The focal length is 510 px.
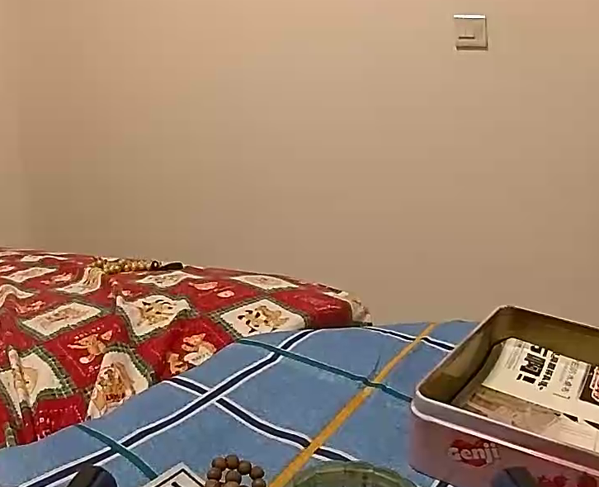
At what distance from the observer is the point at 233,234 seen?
166.8cm

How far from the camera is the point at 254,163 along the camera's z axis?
1570 mm

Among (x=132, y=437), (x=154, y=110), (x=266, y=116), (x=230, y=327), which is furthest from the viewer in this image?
(x=154, y=110)

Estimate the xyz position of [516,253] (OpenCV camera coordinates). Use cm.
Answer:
(57.4, 1.2, 126.8)

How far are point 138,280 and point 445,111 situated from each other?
0.965 metres

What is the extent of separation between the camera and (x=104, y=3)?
1698 mm

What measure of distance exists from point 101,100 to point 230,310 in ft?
5.264

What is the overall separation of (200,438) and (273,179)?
1319 millimetres

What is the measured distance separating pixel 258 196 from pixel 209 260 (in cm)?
31.1

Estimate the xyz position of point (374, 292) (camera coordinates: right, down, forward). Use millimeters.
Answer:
(220, 143, 1486)

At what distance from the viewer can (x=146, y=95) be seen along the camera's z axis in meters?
1.706

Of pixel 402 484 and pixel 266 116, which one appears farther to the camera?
pixel 266 116

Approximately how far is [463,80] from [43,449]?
1.268 m

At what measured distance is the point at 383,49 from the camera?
4.299 feet

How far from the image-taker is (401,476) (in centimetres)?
22.9

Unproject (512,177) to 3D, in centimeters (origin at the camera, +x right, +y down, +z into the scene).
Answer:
(54.6, -18.7, 123.0)

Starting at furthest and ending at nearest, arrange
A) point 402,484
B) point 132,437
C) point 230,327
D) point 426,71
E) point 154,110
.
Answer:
point 154,110
point 426,71
point 230,327
point 132,437
point 402,484

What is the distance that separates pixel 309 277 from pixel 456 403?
1273 millimetres

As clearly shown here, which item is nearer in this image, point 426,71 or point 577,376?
point 577,376

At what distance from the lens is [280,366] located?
0.352 metres

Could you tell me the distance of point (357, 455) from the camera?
0.263m

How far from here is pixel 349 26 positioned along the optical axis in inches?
52.64

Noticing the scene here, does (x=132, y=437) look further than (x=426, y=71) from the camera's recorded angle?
No
